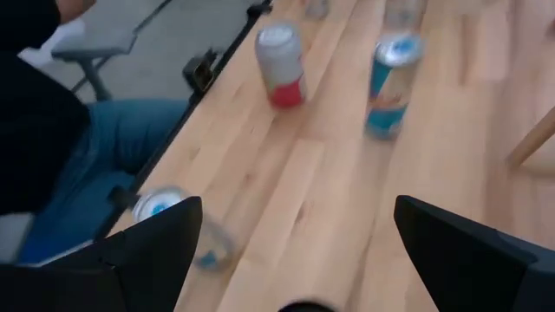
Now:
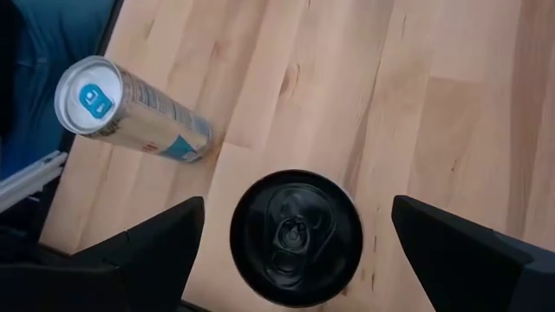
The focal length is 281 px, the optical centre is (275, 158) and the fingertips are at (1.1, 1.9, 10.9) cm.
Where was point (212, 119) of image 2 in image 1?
[235, 235]
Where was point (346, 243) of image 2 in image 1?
out of view
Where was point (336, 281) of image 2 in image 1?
out of view
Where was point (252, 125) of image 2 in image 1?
[268, 246]
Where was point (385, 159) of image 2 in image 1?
[381, 296]
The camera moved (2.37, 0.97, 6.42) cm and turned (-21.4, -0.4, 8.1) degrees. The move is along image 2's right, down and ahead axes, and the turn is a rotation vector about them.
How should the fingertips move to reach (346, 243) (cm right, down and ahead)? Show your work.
Match in image 1: out of view, so can't triangulate
Depth ~ 11.3 cm
Right of the camera = (x - centre x) * depth / focal length = (346 - 275) * 11.3 / 281 = 2.9 cm
Down from the camera = (y - centre y) * depth / focal length = (243 - 158) * 11.3 / 281 = 3.4 cm
From the fingertips = (right, down, depth) - fingertips = (2.9, 3.4, 11.3) - (1.1, 1.9, 10.9) = (1.8, 1.5, 0.4) cm
Between the fingers? maybe
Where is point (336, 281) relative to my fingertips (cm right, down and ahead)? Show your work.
Match in image 1: out of view, so can't triangulate
Depth ~ 11.2 cm
Right of the camera = (x - centre x) * depth / focal length = (336 - 275) * 11.2 / 281 = 2.4 cm
Down from the camera = (y - centre y) * depth / focal length = (281 - 158) * 11.2 / 281 = 4.9 cm
From the fingertips = (right, down, depth) - fingertips = (2.4, 4.9, 11.2) - (1.1, 1.9, 10.9) = (1.3, 3.0, 0.3) cm
Between the fingers? no
